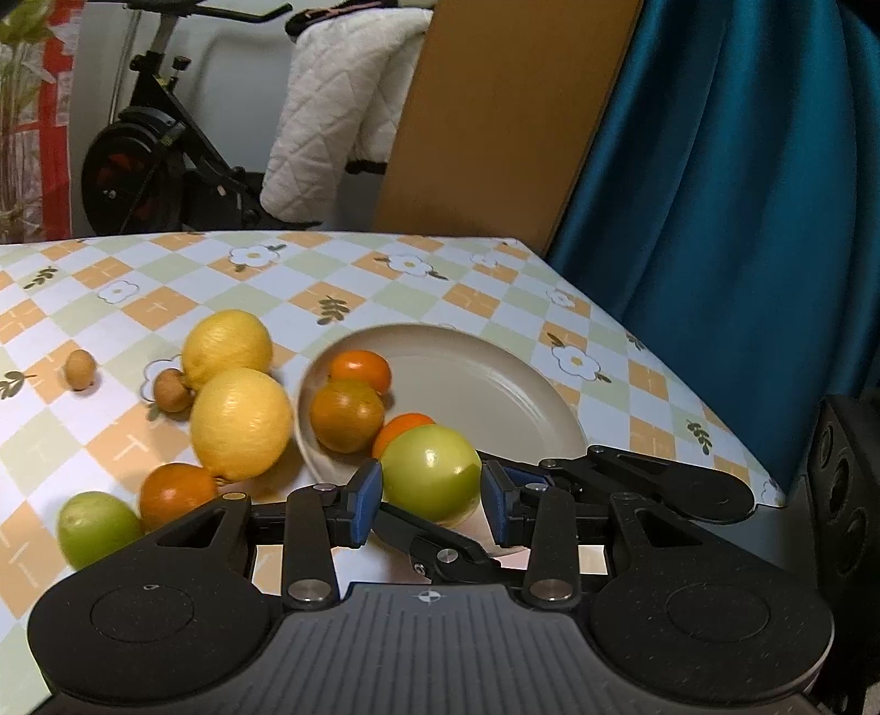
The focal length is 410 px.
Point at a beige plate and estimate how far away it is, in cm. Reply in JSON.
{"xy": [495, 380], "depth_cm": 32.5}
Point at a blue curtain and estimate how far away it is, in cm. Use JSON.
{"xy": [743, 193], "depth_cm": 39.1}
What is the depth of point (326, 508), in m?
0.102
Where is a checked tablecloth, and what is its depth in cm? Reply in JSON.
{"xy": [468, 286], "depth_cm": 46.7}
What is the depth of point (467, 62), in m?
0.506
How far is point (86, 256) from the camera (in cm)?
32.4
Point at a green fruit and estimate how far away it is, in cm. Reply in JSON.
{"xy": [430, 473], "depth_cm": 14.9}
